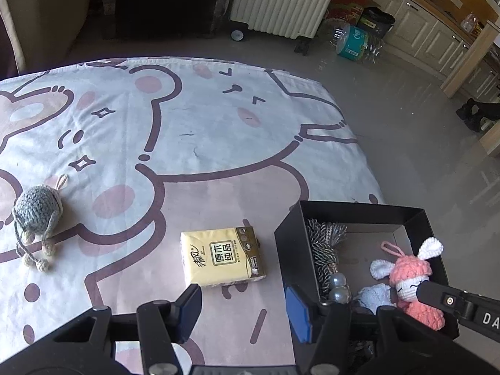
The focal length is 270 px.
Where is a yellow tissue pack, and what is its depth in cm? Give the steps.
Location: (221, 257)
Edges: (182, 260), (259, 253)
Size in the image = sqrt((259 - 182)^2 + (260 - 253)^2) = 77 px
Real size: about 7.4 cm
Depth = focal length * real size / size in the image = 270 * 7.4 / 77 = 25.9 cm
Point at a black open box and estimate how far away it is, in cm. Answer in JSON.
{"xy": [290, 230], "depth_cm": 27.1}
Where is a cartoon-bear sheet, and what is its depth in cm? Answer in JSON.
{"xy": [179, 131], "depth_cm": 35.1}
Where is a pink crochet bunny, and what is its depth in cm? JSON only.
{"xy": [411, 278], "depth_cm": 27.3}
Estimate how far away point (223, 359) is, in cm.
23.8
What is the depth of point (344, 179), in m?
0.39
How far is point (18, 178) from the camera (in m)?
0.26
